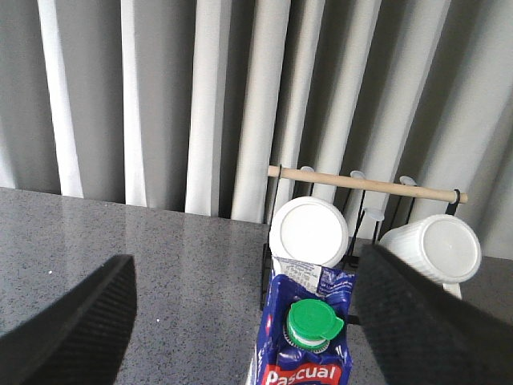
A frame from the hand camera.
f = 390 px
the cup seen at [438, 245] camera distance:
0.43 meters
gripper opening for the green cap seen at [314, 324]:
0.03 meters
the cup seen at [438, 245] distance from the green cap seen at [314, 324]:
0.24 meters
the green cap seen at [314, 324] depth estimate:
0.25 meters
